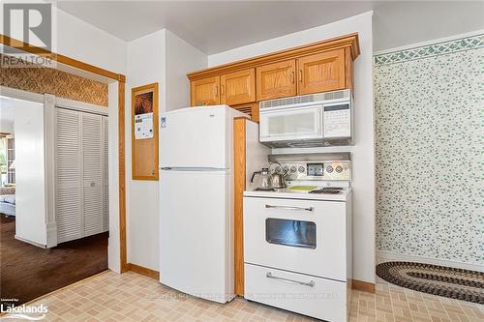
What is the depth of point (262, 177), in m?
2.225
